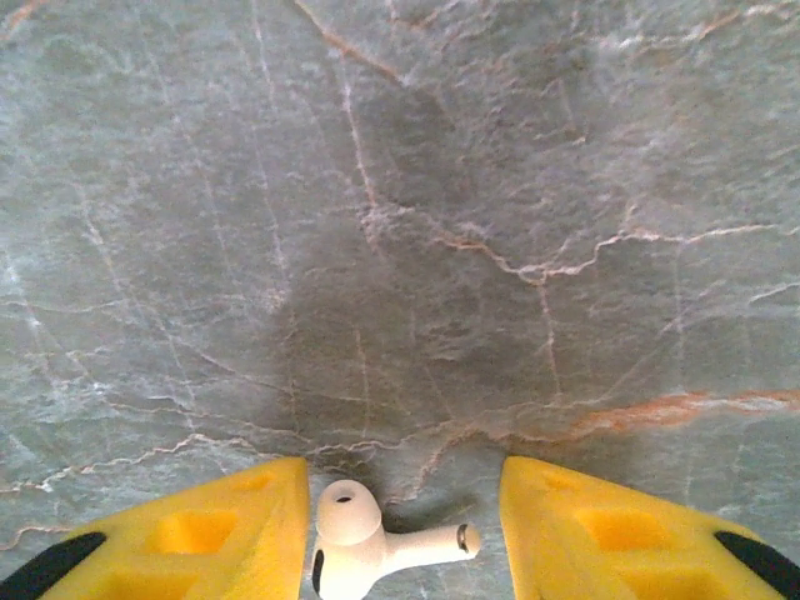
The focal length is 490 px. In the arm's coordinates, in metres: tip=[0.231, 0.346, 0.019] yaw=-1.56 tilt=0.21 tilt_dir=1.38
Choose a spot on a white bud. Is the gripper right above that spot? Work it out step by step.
White bud: at (375, 544)
Going straight down, the gripper lands at: (409, 471)
Gap right in the picture: about -0.005 m
Gap up in the picture: about -0.014 m
Picture right, in the arm's axes = (cos(yaw), sin(yaw)) = (cos(-1.56), sin(-1.56)) = (0.011, -1.000)
Picture up, in the arm's axes = (-sin(yaw), cos(yaw)) = (1.000, 0.011)
Move = gap right * picture right + gap up * picture up = -0.005 * (0.011, -1.000) + (-0.014) * (1.000, 0.011) = (-0.014, 0.005) m
New position = tip + move = (0.231, 0.346) + (-0.014, 0.005) = (0.217, 0.351) m
Distance to move = sqrt((-0.014)^2 + 0.005^2) = 0.015 m
Lined up (within 0.02 m)? 0.015 < 0.02, so yes
